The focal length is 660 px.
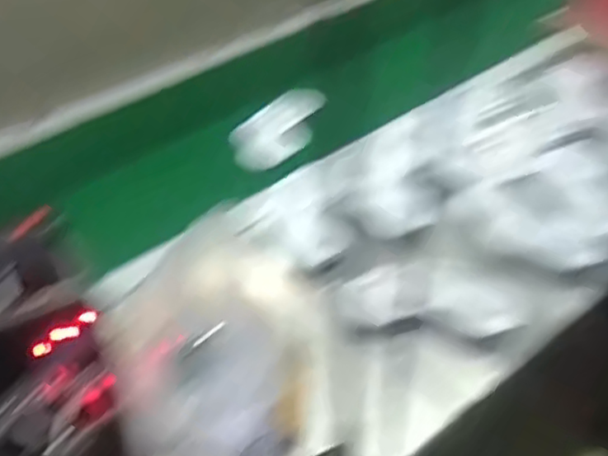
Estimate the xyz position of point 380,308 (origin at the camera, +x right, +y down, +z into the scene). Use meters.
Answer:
(0.068, 0.074, 0.608)

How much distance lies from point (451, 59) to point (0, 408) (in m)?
1.019

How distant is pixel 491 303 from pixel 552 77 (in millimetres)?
459

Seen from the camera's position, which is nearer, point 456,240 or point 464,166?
point 456,240

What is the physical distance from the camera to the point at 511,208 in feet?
2.417

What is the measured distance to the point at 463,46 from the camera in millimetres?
1229

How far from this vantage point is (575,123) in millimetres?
867

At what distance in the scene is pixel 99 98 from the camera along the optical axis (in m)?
0.941

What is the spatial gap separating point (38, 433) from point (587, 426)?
974 mm

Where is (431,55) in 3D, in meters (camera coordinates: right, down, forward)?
(0.231, -0.316, 1.228)

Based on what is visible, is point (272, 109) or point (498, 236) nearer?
point (498, 236)

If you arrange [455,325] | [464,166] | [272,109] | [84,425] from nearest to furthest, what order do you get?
[84,425], [455,325], [464,166], [272,109]

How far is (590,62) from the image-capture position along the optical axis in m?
0.996

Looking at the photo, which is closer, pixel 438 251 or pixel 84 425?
pixel 84 425

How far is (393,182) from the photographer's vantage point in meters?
0.763

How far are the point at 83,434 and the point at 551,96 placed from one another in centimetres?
74.6

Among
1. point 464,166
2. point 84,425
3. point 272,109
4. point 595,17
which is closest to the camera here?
point 84,425

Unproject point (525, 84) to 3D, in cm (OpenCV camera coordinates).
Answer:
(30.6, -20.0, 94.7)

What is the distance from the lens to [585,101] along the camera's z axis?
0.912 meters

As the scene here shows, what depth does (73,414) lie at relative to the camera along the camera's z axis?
45.5 cm

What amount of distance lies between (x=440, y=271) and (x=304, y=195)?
17.7 centimetres

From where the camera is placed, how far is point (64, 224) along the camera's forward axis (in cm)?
50.8

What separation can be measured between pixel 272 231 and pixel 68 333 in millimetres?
299
